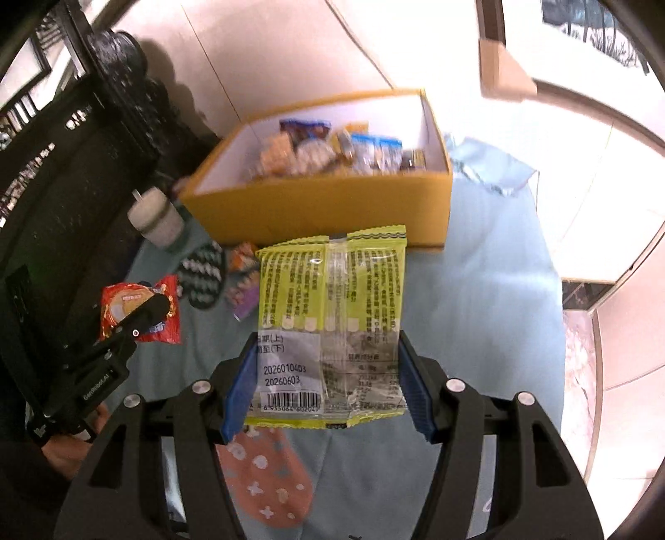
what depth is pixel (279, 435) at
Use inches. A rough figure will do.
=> 9 in
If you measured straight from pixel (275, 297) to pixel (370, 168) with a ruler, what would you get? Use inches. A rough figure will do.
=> 10 in
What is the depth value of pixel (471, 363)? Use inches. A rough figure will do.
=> 8 in
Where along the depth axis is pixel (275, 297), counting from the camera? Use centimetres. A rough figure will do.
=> 11 cm
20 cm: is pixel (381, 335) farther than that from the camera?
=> no
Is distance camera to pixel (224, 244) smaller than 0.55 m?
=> yes
